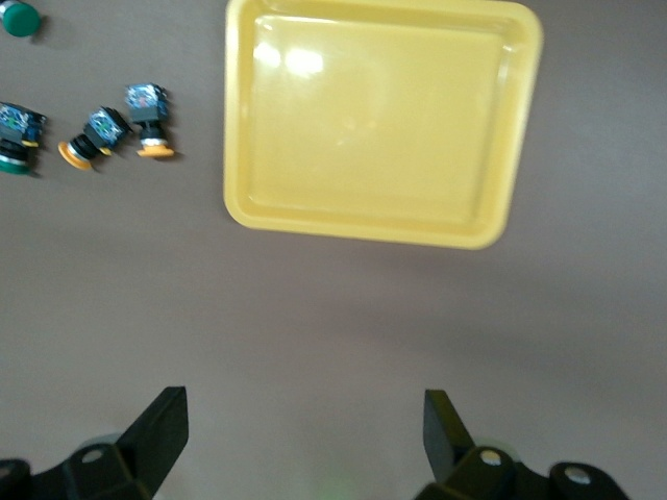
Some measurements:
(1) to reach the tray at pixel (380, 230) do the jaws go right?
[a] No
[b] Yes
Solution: [b]
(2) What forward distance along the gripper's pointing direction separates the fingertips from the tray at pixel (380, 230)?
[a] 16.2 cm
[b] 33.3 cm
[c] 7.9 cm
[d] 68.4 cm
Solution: [b]
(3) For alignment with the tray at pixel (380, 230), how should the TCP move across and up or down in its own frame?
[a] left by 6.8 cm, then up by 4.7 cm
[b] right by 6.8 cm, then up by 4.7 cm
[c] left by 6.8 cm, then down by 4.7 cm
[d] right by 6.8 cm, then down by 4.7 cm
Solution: [b]
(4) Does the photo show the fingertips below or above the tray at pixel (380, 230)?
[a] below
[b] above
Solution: [a]
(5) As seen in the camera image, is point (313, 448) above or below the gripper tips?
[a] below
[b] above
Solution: [a]
